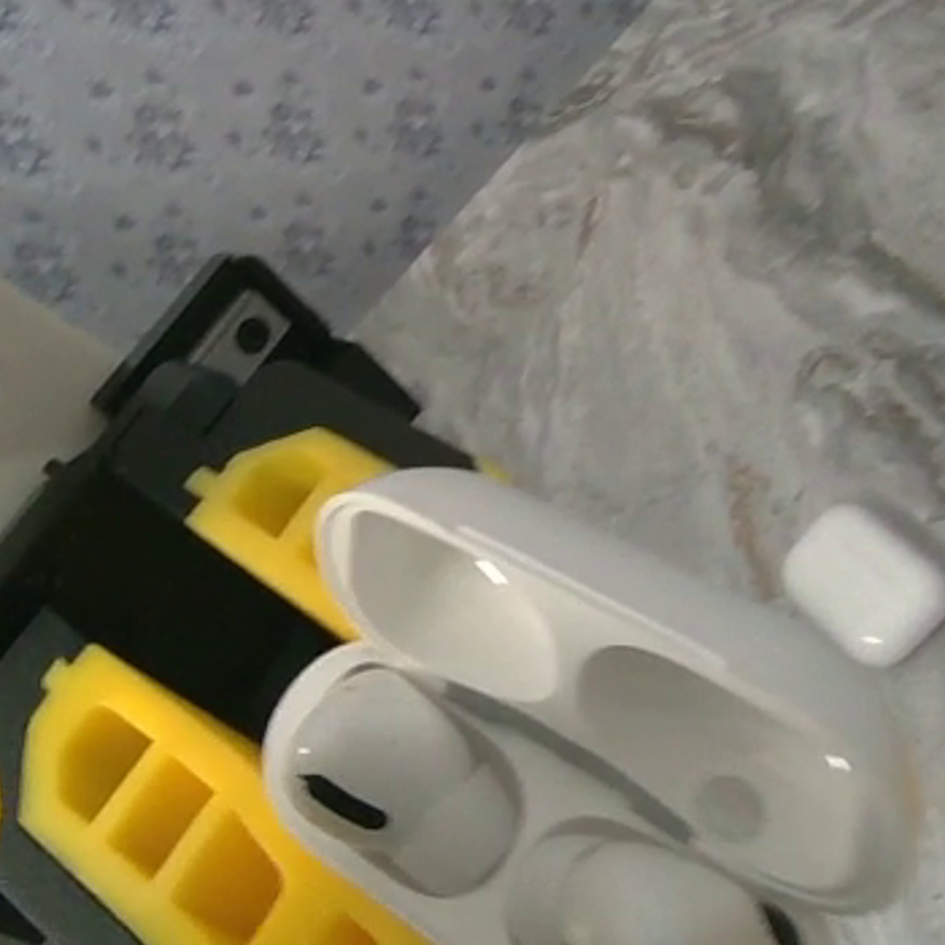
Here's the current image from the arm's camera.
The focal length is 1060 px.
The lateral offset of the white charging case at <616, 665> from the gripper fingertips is 1 centimetre right.
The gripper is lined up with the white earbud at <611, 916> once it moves 1 centimetre right and 1 centimetre down.
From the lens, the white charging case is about 9 centimetres away.
